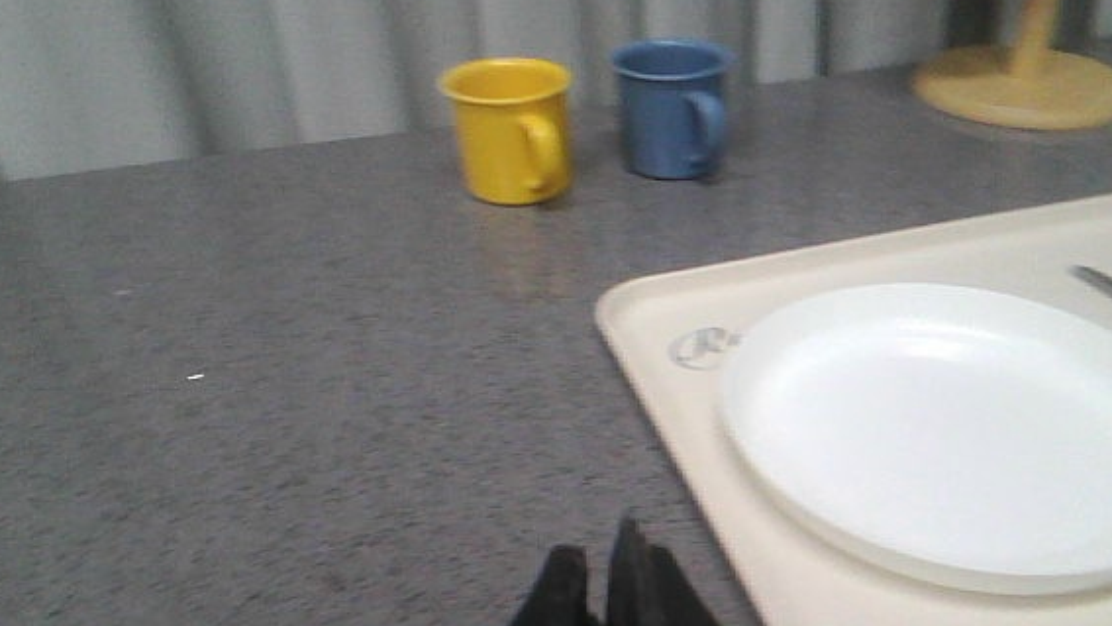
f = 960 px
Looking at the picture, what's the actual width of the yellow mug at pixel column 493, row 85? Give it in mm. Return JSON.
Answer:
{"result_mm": 64}
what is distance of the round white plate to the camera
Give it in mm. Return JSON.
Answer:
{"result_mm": 387}
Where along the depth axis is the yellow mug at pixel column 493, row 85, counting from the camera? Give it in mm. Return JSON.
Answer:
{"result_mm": 602}
